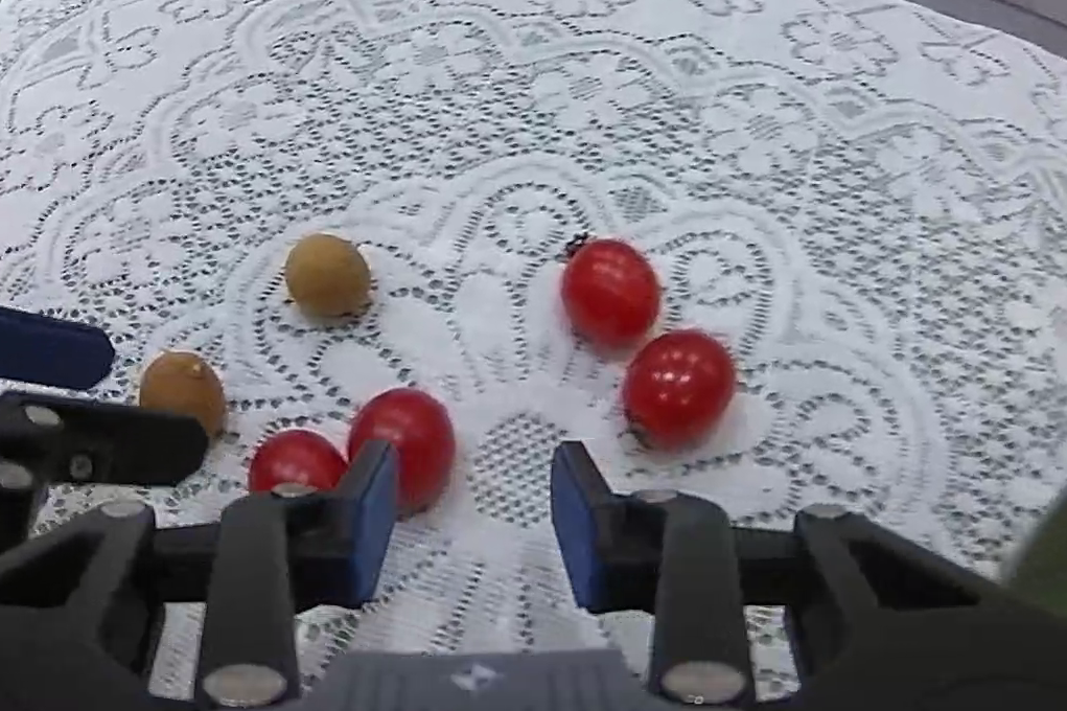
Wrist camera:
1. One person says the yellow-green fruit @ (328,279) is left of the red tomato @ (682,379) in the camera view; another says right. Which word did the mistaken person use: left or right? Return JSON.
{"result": "right"}
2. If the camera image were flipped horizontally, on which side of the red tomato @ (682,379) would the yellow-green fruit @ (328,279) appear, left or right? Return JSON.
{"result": "right"}
